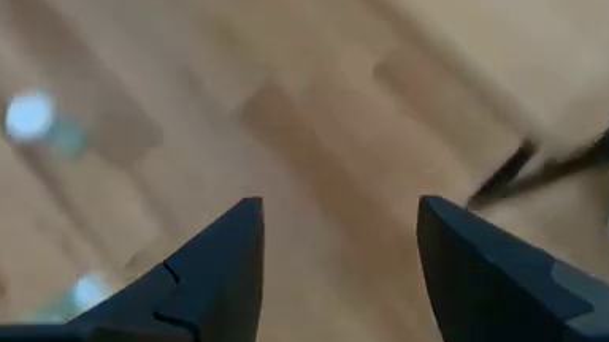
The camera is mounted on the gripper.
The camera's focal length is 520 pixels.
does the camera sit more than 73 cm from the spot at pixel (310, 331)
No
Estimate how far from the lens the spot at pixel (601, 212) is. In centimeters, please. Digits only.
35.0
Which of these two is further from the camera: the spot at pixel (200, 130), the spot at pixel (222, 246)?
spot at pixel (200, 130)
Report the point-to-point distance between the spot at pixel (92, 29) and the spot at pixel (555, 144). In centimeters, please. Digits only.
34.8
